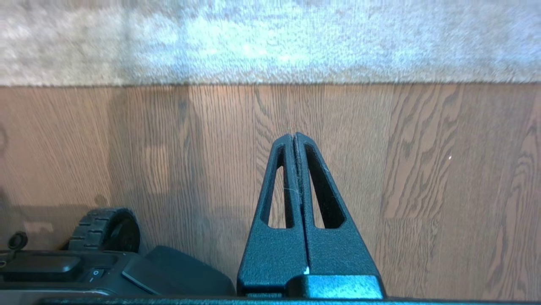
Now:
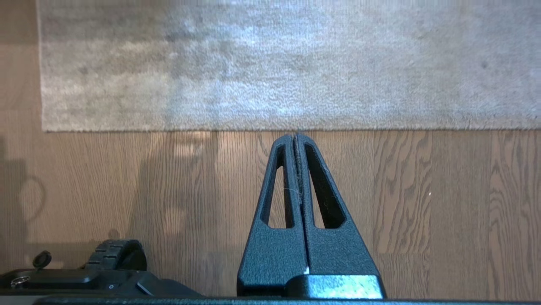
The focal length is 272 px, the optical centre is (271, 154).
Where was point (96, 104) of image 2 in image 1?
[51, 52]
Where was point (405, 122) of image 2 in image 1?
[434, 74]
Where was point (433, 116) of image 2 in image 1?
[470, 66]
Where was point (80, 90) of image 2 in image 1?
[26, 33]
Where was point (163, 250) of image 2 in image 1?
[156, 215]
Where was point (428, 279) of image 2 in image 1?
[435, 243]
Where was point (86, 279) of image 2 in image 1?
[66, 268]
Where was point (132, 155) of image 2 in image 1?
[107, 114]
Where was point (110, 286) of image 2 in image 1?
[95, 272]
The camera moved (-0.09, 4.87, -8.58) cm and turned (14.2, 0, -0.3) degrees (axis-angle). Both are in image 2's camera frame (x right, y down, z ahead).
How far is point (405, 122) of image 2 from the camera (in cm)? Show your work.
Same point in image 1: (434, 74)
Lens distortion: small
Without the rotation = (434, 74) rotated by (-14.2, 0, 0.3) degrees = (428, 144)
Shift in x = 428 - 405 = 23 px
Pixels from centre = 428 - 271 = 157 px
Depth = (focal length * move right - pixels from centre * move ahead) / shift = (272 * (-0.09) - 157 * (-8.58)) / 23 = (-24.48 - (-1347.06)) / 23 = 1322.58 / 23 = 57.5 cm
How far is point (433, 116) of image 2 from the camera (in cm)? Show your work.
Same point in image 1: (470, 66)
Lens distortion: small
Without the rotation = (470, 66) rotated by (-14.2, 0, 0.3) degrees = (461, 137)
Shift in x = 461 - 433 = 28 px
Pixels from centre = 461 - 271 = 190 px
Depth = (focal length * move right - pixels from centre * move ahead) / shift = (272 * (-0.09) - 190 * (-8.58)) / 28 = (-24.48 - (-1630.2)) / 28 = 1605.72 / 28 = 57.3 cm
